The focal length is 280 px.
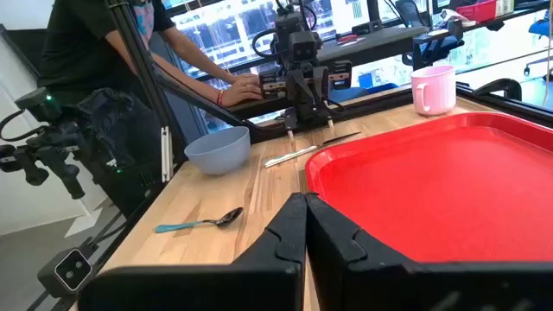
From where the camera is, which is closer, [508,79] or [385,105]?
[508,79]

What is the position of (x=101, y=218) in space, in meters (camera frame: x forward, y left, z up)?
(2.776, 1.795, -0.615)

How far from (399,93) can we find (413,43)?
26.4 cm

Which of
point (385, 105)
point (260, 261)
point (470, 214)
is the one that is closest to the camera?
point (260, 261)

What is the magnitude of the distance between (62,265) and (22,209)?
3.55m

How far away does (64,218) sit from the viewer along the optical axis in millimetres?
2996

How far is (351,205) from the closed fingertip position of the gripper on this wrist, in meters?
0.31

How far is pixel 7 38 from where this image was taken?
217.9 cm

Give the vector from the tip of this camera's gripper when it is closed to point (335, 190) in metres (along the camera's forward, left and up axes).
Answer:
(0.333, -0.075, -0.034)

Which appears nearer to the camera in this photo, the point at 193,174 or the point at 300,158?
the point at 300,158

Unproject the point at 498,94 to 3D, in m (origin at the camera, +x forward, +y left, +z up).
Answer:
(0.586, -0.457, 0.132)

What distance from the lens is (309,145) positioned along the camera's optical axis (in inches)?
25.51

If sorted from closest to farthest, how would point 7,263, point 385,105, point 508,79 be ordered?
point 508,79
point 385,105
point 7,263

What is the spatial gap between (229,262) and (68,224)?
3355mm

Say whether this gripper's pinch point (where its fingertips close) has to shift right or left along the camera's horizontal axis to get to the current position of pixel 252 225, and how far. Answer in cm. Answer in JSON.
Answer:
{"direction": "left", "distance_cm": 5.4}

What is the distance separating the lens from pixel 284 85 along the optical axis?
22.21 inches

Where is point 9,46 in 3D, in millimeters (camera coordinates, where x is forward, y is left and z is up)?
(2201, 2143, 877)

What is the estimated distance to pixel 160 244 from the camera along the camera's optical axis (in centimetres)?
44.5

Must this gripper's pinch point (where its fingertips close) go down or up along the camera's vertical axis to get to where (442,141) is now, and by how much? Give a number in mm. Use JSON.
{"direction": "up", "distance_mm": 47}

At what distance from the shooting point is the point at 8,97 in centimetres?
210.2

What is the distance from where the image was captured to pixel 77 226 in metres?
2.76

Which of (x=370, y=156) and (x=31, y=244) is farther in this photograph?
(x=31, y=244)

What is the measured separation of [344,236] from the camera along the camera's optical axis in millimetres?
70

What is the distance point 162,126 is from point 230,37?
111.58 inches

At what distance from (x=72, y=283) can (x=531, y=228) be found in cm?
55.2

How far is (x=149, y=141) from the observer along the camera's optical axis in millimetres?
878

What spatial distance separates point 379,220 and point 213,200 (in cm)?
30.8
